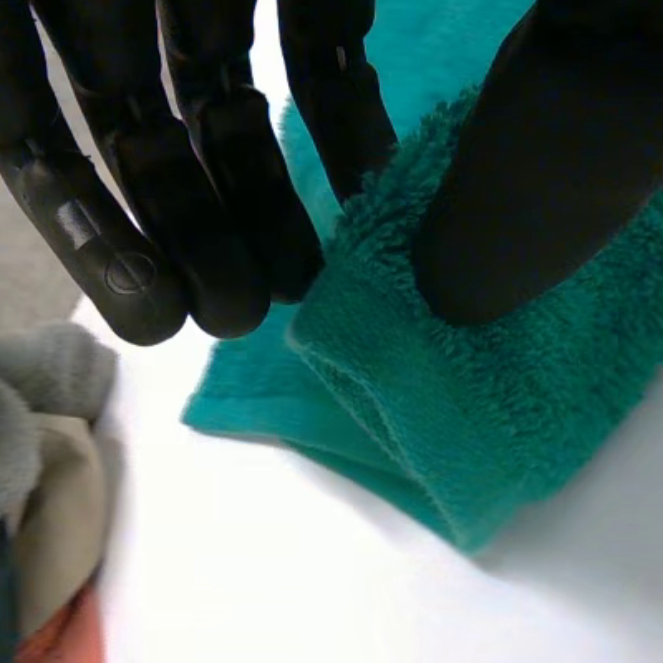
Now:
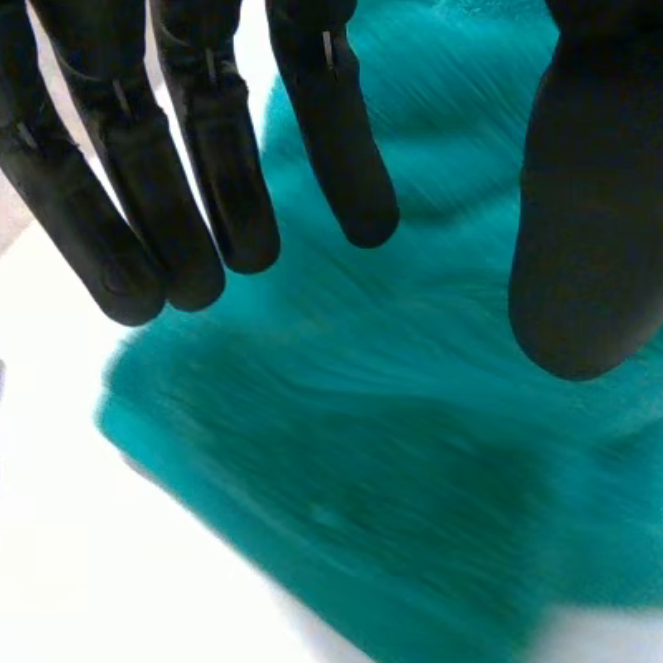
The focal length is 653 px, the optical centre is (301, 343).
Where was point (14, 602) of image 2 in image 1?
[155, 566]
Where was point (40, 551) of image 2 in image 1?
[170, 516]
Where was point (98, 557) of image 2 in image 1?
[221, 512]
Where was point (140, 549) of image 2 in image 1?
[256, 498]
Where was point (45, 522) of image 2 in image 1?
[170, 489]
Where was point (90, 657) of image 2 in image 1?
[228, 605]
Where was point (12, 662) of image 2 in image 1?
[163, 620]
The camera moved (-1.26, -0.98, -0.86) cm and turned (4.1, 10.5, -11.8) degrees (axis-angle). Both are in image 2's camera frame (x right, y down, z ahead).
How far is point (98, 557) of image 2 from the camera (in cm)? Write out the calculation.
Match in image 1: (221, 512)
Lens distortion: small
With the camera's turn undone = (221, 512) rotated by (-4.1, -10.5, 11.8) degrees = (52, 537)
Shift in x = 52 - 98 = -46 px
Pixels from centre = 52 - 301 = -249 px
Depth = (focal length * move right - pixels from centre * move ahead) / shift = (653 * (-1.26) - (-249) * (-0.86)) / (-46) = (-822.78 - 214.14) / (-46) = -1036.92 / (-46) = 22.5 cm
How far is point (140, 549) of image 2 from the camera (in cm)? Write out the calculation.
Match in image 1: (256, 498)
Lens distortion: small
With the camera's turn undone = (256, 498) rotated by (-4.1, -10.5, 11.8) degrees = (94, 528)
Shift in x = 94 - 140 = -46 px
Pixels from centre = 94 - 301 = -207 px
Depth = (focal length * move right - pixels from centre * move ahead) / shift = (653 * (-1.26) - (-207) * (-0.86)) / (-46) = (-822.78 - 178.02) / (-46) = -1000.8 / (-46) = 21.8 cm
